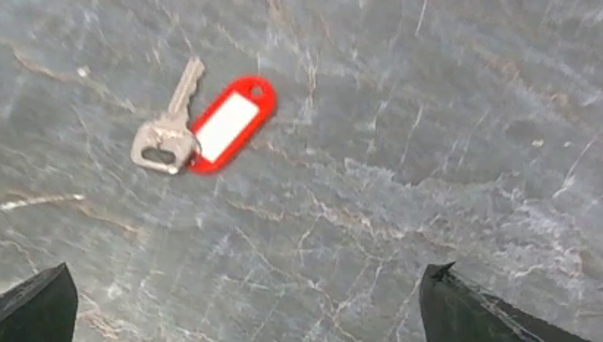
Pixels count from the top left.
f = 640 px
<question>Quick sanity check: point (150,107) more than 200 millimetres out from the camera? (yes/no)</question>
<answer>yes</answer>
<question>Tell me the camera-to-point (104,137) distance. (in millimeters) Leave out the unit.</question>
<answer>256</answer>
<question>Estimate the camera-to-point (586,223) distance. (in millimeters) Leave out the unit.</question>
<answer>249</answer>
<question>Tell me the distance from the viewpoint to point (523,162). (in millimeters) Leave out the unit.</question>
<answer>258</answer>
